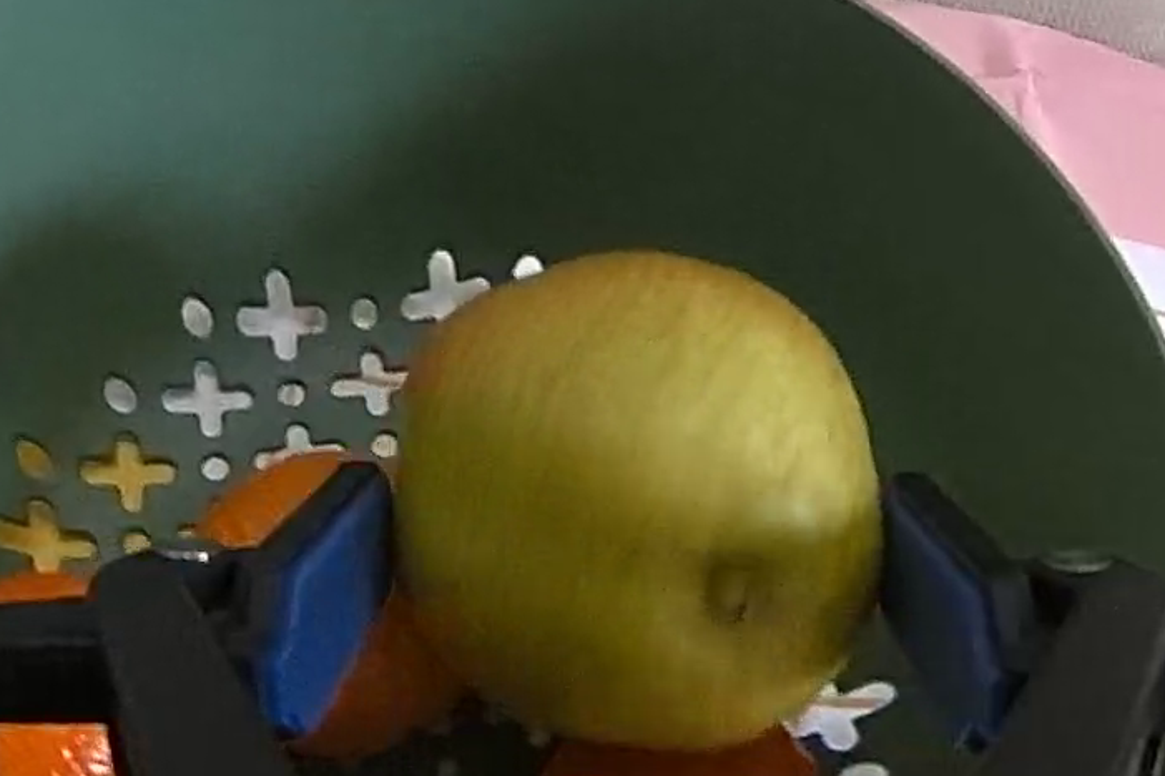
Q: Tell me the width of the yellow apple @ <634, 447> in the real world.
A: Roughly 2.0 inches
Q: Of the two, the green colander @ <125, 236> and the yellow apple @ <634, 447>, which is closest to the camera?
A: The yellow apple
